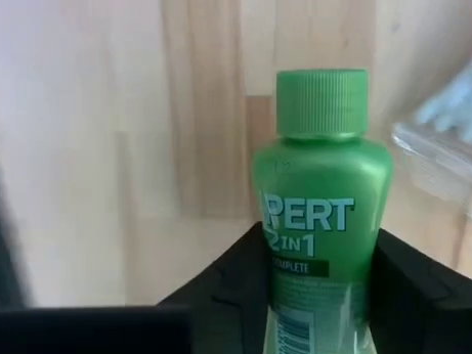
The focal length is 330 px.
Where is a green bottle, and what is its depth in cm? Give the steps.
Position in the image: (322, 175)
Edge pixels: (263, 218), (381, 218)
Size in the image = 381 - 263 = 118 px
Real size ~ 2.9 cm
Depth = focal length * real size / size in the image = 330 * 2.9 / 118 = 8.1 cm
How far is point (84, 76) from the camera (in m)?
0.116
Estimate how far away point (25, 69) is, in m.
0.116
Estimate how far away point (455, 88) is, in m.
0.114
